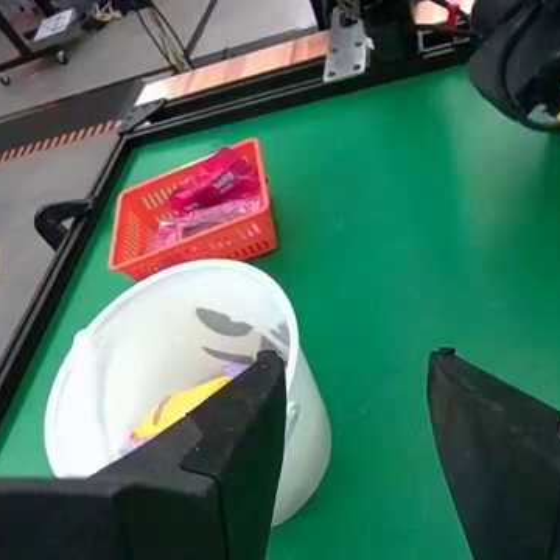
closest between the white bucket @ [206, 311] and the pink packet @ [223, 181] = The white bucket
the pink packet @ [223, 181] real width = 4.3 centimetres
